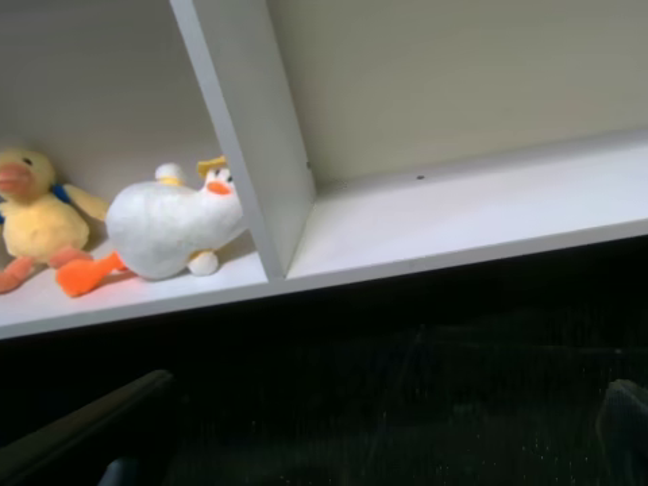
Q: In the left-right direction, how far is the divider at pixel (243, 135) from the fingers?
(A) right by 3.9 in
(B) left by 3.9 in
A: (B) left by 3.9 in
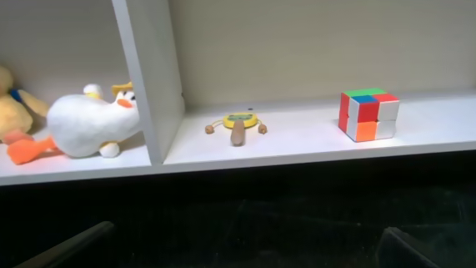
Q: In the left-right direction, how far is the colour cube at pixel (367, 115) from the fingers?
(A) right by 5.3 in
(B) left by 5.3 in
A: (A) right by 5.3 in
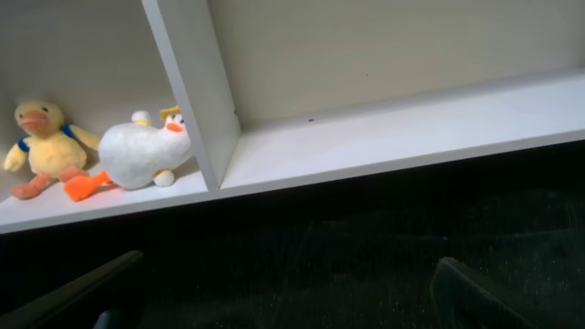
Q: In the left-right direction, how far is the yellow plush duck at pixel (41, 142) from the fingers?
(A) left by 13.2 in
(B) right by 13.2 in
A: (A) left by 13.2 in
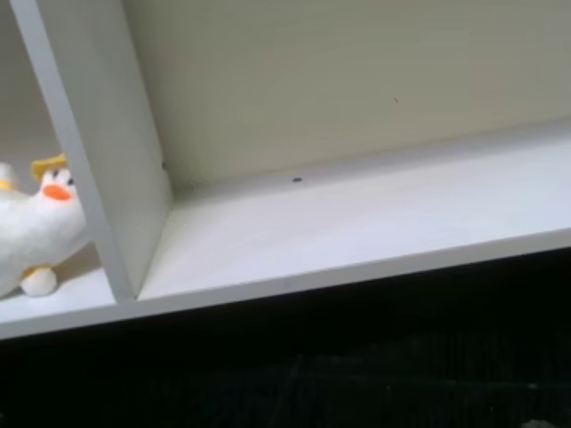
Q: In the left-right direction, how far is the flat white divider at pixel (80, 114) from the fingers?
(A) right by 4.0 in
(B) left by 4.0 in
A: (B) left by 4.0 in
